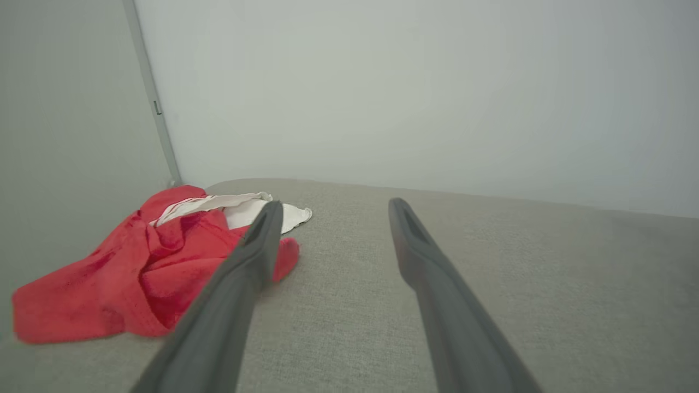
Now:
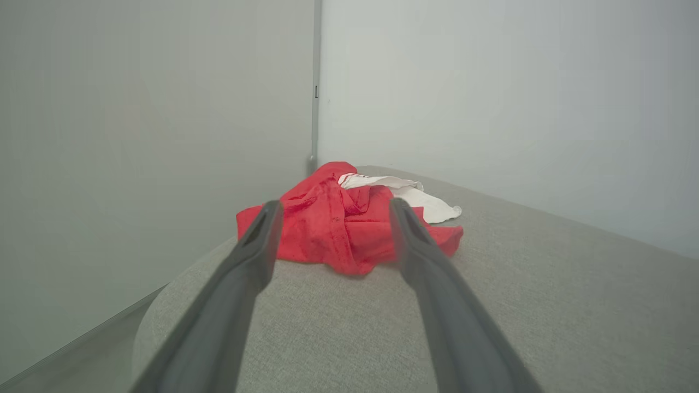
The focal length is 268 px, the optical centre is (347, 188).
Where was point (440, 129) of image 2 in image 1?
[300, 126]
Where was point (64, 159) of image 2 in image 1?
out of view
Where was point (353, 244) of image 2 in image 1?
[156, 298]
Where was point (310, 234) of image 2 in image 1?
[100, 301]
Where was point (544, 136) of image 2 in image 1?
[392, 117]
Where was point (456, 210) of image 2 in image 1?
[306, 213]
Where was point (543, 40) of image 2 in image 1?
[367, 25]
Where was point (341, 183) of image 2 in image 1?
[160, 218]
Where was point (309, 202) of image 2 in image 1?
[110, 254]
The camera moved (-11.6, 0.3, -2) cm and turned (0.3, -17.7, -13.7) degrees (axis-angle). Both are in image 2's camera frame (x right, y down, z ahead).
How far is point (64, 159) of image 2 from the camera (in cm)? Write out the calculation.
Match in image 1: out of view, so can't triangulate
Estimated depth: about 40.0 cm
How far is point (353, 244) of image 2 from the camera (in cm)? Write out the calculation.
Match in image 1: (156, 298)
Lens distortion: small
Without the rotation = (156, 298) rotated by (-0.3, 17.7, 13.7) degrees = (244, 250)
Disparity in x = 244 - 353 = -109 px
Pixels from centre = 244 - 347 = -103 px
Depth = (focal length * move right - pixels from centre * move ahead) / disparity = (268 * (-11.6) - (-103) * (-2)) / (-109) = (-3108.8 - 206) / (-109) = -3314.8 / (-109) = 30.4 cm
